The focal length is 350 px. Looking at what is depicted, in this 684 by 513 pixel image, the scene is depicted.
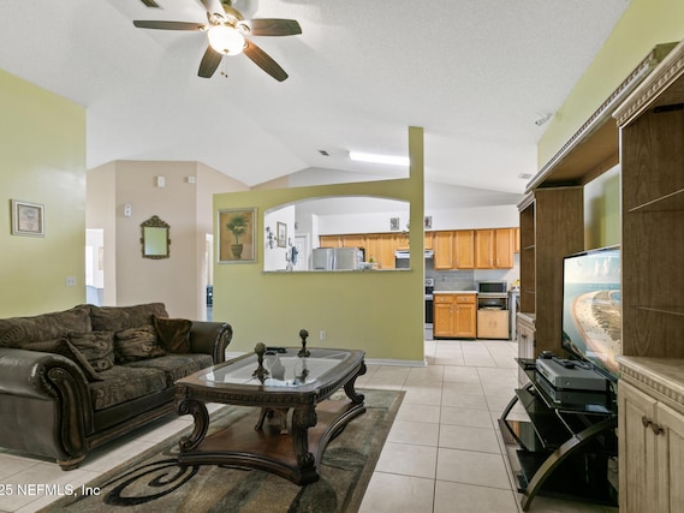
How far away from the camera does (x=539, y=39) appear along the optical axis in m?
2.39

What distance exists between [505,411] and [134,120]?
5.61 m

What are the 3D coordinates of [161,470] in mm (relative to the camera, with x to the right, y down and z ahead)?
(-1074, 1279, 2154)

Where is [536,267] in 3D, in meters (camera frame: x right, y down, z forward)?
(1.58, 0.09, 2.82)

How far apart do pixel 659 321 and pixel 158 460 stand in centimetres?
277

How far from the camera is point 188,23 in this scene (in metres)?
2.60

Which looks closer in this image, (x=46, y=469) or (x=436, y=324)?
(x=46, y=469)

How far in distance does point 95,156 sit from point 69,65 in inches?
95.2

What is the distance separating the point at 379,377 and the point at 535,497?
229cm

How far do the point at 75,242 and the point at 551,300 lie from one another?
199 inches

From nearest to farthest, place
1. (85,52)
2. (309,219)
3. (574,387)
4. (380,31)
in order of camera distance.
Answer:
(574,387) < (380,31) < (85,52) < (309,219)

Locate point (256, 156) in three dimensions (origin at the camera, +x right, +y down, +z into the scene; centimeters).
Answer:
(-165, -194, 695)

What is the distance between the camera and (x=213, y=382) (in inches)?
86.9

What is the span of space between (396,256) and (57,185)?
5413 mm

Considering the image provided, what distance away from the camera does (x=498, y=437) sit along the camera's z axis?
8.22ft

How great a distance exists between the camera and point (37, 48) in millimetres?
3384

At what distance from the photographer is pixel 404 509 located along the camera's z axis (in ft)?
5.81

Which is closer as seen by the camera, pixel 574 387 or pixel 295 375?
pixel 574 387

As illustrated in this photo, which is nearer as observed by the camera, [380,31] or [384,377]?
[380,31]

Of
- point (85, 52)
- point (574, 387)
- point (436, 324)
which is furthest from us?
point (436, 324)

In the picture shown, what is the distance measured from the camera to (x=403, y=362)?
457cm

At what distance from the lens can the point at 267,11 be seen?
2.84m

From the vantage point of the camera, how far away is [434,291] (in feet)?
22.9
